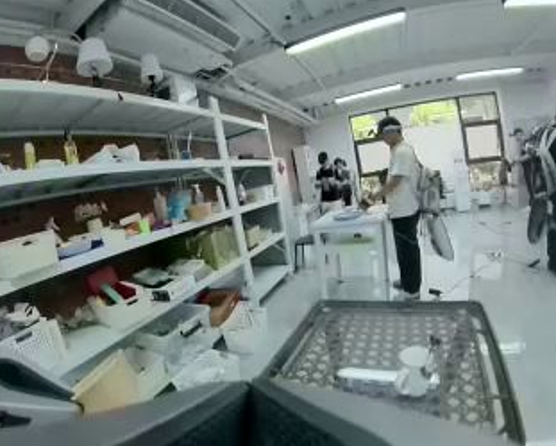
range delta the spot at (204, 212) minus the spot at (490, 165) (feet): -11.6
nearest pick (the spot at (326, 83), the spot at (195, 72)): spot at (195, 72)
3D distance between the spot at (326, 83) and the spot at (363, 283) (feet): 11.8
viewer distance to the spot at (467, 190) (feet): 18.2
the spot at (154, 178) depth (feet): 6.8
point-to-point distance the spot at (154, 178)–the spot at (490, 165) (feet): 22.2
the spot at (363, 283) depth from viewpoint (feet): 9.3
